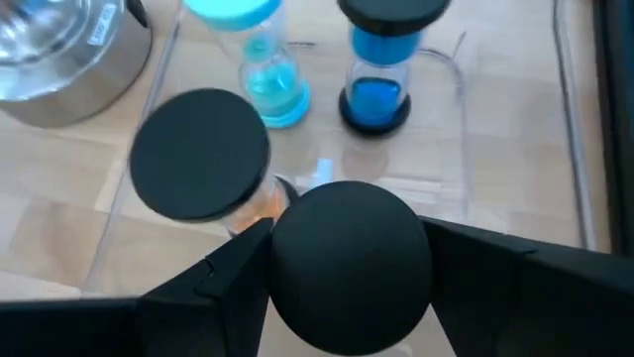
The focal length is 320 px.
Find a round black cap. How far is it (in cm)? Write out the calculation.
Pixel: (351, 277)
Edge pixels: (270, 268), (431, 268)
Apparent size = 431 - 270 = 161 px
Real size ≈ 4.2 cm
Depth = focal length * real size / apparent size = 320 * 4.2 / 161 = 8.3 cm
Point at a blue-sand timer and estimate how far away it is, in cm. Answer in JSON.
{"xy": [245, 21], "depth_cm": 12.7}
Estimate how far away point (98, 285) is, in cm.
19.7
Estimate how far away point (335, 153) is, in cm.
20.9
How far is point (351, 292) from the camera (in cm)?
8.3
